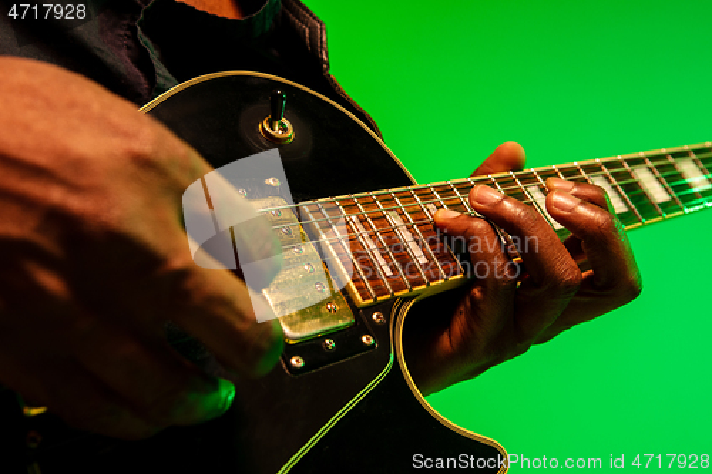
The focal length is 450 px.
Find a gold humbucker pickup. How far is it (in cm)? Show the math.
Position in the image: (301, 281)
Edges: (272, 197), (319, 335)
Apparent size = √((319 − 272)² + (335 − 197)²) = 146 px
Actual size ≈ 6.5 cm
Depth = focal length × actual size / apparent size = 450 × 6.5 / 146 = 20.0 cm
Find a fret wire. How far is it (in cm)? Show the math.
Position in the image: (379, 238)
Edges: (355, 198), (395, 293)
Apparent size = √((395 − 355)² + (293 − 198)²) = 103 px
Actual size ≈ 5.4 cm
Depth = focal length × actual size / apparent size = 450 × 5.4 / 103 = 23.6 cm
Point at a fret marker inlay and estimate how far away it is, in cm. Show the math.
Position in the image: (370, 246)
Edges: (351, 215), (390, 275)
Apparent size = √((390 − 351)² + (275 − 215)²) = 72 px
Actual size ≈ 3.6 cm
Depth = focal length × actual size / apparent size = 450 × 3.6 / 72 = 22.5 cm
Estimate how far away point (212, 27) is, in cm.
29.7
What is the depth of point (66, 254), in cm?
10.9
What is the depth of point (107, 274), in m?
0.11
